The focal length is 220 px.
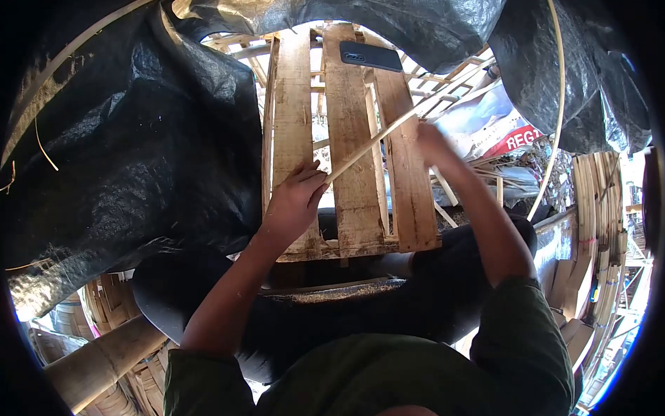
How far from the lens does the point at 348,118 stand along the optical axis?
0.414 meters

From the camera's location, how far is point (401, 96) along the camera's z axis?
0.437 m

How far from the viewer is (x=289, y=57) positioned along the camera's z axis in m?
0.412

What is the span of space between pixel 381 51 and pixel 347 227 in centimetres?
44.4

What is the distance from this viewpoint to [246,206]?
0.709 m

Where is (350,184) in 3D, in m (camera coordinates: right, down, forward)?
(0.033, -0.043, 0.402)

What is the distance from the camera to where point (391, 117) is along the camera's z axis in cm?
42.0

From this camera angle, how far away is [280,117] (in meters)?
0.392

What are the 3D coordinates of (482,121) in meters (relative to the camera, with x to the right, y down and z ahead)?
(0.541, -0.305, 0.590)

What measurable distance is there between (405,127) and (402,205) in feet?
0.565

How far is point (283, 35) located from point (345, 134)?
34.0cm

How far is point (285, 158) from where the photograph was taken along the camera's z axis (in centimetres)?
38.7

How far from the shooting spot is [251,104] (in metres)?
0.489

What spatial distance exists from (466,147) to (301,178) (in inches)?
29.86

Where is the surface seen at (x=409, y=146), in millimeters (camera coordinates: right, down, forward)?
(162, -127, 419)

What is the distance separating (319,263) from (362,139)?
486mm

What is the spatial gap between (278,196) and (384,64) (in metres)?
0.407

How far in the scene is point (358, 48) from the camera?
1.373ft
